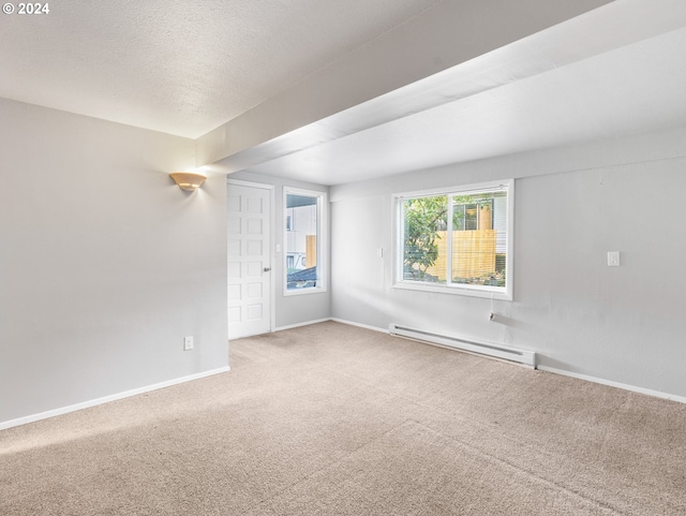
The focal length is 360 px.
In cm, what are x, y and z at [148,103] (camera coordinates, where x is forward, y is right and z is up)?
(263, -144, 114)

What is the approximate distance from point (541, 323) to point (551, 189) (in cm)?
142

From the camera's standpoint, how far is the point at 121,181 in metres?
3.05

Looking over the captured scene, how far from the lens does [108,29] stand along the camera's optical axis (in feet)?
5.67

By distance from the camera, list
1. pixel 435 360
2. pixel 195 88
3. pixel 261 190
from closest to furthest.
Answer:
1. pixel 195 88
2. pixel 435 360
3. pixel 261 190

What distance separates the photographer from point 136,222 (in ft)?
10.3

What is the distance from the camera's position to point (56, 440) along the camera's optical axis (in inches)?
94.7

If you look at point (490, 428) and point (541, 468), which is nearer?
point (541, 468)

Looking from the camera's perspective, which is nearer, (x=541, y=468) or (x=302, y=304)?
(x=541, y=468)

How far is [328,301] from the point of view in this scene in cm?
611

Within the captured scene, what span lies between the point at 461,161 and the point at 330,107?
8.92ft

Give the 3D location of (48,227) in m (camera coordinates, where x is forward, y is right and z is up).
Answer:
(2.71, -2.24, 0.23)

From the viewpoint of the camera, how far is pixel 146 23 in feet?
5.49

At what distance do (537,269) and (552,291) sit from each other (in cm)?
26

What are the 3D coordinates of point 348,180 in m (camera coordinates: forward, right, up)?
(5.58, 0.09, 1.21)

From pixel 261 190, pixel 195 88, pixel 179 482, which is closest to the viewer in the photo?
pixel 179 482

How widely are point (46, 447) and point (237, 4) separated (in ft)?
9.41

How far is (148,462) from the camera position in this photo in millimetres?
2154

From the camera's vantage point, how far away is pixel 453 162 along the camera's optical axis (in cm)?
439

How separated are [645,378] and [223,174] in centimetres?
441

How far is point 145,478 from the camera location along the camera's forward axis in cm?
201

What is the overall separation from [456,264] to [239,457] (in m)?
3.44

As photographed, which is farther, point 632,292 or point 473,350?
point 473,350
